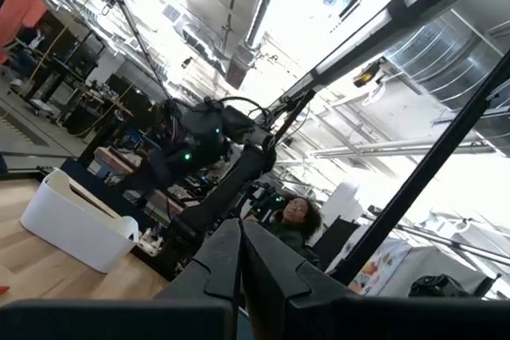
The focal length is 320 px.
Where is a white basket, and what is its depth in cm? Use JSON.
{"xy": [60, 217], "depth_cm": 53.1}
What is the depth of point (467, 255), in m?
3.920
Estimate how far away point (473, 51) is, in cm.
217.8
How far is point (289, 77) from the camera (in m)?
4.419
